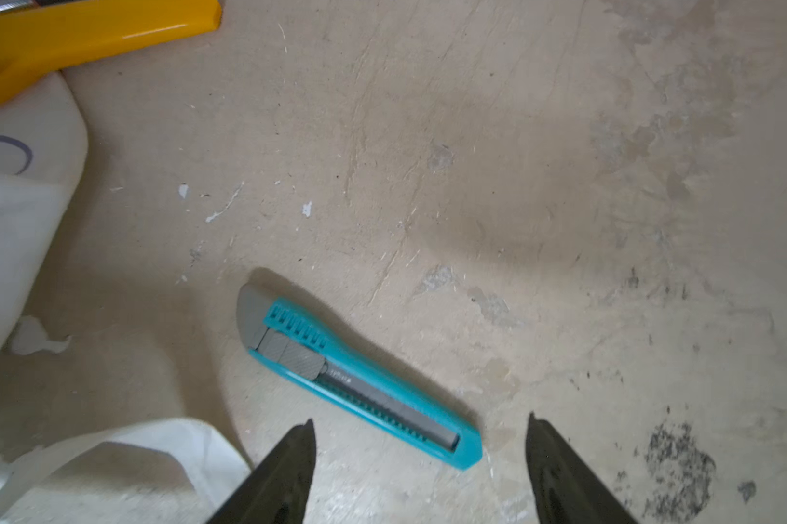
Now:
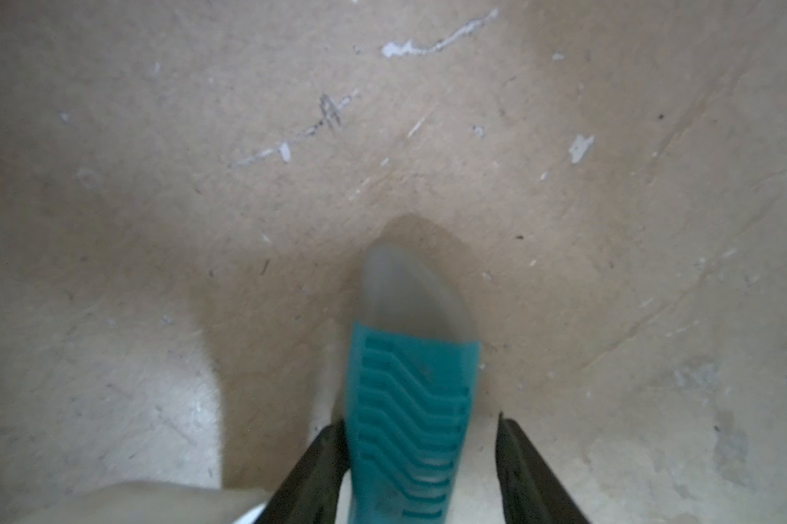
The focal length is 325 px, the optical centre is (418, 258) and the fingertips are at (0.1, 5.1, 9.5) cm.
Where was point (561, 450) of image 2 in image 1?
[384, 353]
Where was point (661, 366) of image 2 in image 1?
[414, 283]
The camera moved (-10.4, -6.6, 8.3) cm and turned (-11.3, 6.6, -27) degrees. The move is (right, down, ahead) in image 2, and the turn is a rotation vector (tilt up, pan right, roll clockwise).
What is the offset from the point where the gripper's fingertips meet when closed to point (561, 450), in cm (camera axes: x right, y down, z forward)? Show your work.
Same point in image 1: (384, 353)
Lens distortion: small
With the camera's turn undone = (384, 353) rotated by (11.3, -6.6, 27) degrees = (324, 256)
Disparity in x = 324 - 561 = -237 px
Pixels from centre = 324 - 418 = -94 px
Depth = (focal length × move right - pixels from centre × move ahead) / disparity = (325 × (-10.4) - (-94) × 8.3) / (-237) = (-3380 - (-780.2)) / (-237) = -2599.8 / (-237) = 11.0 cm
Right of the camera ≈ 4.9 cm
Down from the camera ≈ 6.1 cm
From the fingertips = (right, down, depth) - fingertips = (4.9, 6.1, 11.0) - (0.1, 5.1, 9.5) = (4.8, 1.0, 1.5) cm
Would the fingertips close on that exact spot? maybe
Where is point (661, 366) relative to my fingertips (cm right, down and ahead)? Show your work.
Same point in image 1: (414, 283)
Lens distortion: small
With the camera's turn undone = (414, 283) rotated by (11.3, -6.6, 27) degrees = (381, 207)
Disparity in x = 381 - 661 = -280 px
Pixels from centre = 381 - 418 = -37 px
Depth = (focal length × move right - pixels from centre × move ahead) / disparity = (325 × (-10.4) - (-37) × 8.3) / (-280) = (-3380 - (-307.1)) / (-280) = -3072.9 / (-280) = 11.0 cm
Right of the camera ≈ 8.2 cm
Down from the camera ≈ 3.4 cm
From the fingertips = (right, down, depth) - fingertips = (8.2, 3.4, 11.0) - (0.1, 5.1, 9.5) = (8.1, -1.7, 1.5) cm
Would the fingertips close on that exact spot? no
